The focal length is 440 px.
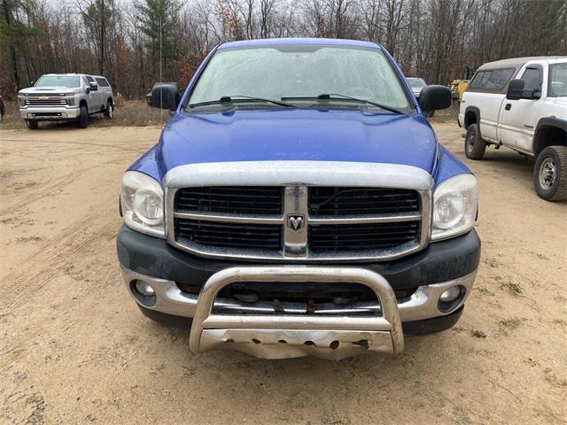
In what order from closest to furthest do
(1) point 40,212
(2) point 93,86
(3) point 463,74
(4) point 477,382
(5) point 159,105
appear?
(4) point 477,382, (5) point 159,105, (1) point 40,212, (2) point 93,86, (3) point 463,74

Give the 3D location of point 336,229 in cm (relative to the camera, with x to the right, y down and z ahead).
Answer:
(26, 8, 213)

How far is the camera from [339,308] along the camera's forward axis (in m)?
2.10

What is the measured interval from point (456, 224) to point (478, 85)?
788 centimetres

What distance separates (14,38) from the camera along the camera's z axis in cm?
2698

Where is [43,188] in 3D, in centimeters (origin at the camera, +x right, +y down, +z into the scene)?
(-381, -39, 693)

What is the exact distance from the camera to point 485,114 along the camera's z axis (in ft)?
27.5

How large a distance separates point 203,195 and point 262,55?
2008 millimetres

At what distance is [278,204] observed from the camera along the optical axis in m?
2.06

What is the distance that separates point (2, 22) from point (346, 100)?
102ft

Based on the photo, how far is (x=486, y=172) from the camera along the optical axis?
26.9 feet

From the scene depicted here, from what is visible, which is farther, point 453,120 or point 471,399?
point 453,120

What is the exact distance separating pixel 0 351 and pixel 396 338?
243cm

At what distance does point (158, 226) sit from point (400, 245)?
1227mm

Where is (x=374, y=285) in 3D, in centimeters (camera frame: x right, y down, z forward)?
(40, 32, 193)

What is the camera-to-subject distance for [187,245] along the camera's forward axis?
2152 millimetres

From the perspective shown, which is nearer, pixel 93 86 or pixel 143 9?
pixel 93 86

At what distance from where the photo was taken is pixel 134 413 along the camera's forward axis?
2277 mm

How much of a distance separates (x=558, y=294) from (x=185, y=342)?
2963 mm

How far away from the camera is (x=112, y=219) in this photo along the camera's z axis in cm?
530

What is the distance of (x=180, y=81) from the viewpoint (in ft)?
121

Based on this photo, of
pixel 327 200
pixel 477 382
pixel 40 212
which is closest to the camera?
pixel 327 200

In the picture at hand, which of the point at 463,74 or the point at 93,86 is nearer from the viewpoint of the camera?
the point at 93,86
